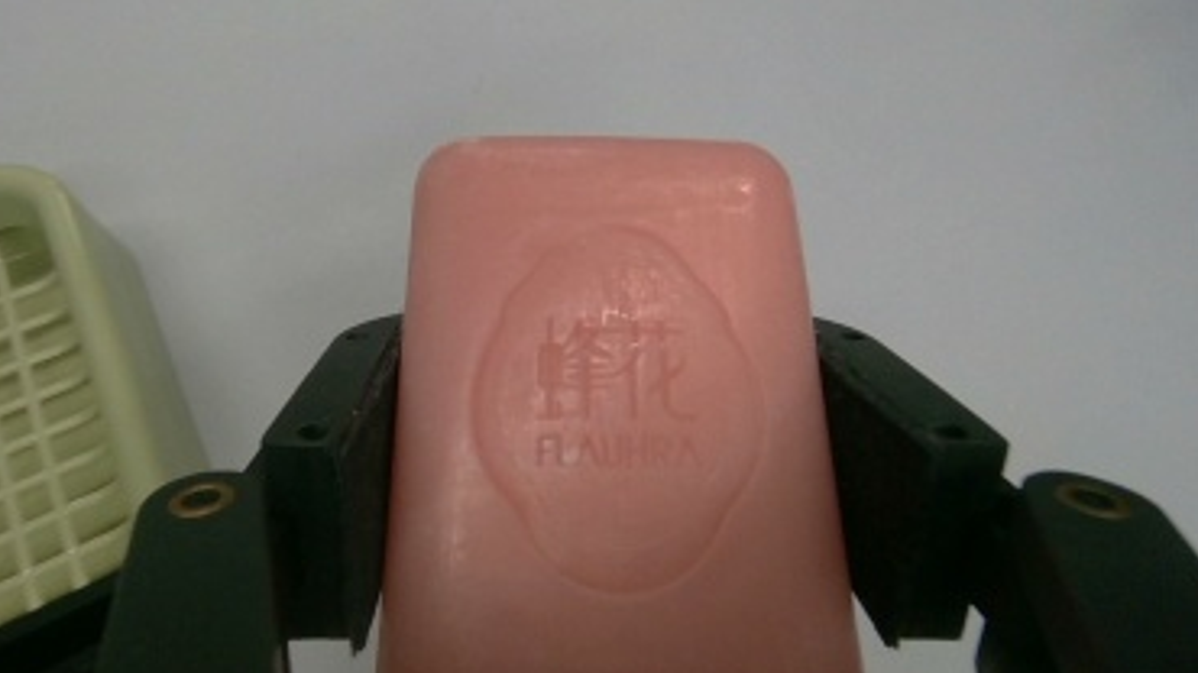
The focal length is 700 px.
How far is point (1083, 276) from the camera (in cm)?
19.8
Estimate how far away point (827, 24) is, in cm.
24.2
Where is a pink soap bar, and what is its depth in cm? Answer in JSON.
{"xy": [620, 580], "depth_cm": 6.5}
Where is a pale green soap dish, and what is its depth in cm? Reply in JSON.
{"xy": [14, 422], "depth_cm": 15.4}
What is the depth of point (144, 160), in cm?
20.6
